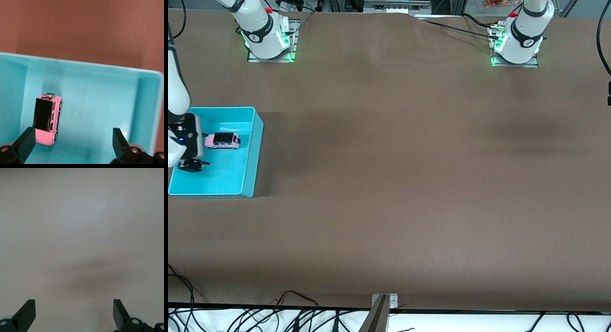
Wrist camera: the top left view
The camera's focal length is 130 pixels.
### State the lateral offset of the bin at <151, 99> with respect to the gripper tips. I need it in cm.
Right by 13.4 cm

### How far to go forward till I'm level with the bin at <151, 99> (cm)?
Approx. 7.6 cm

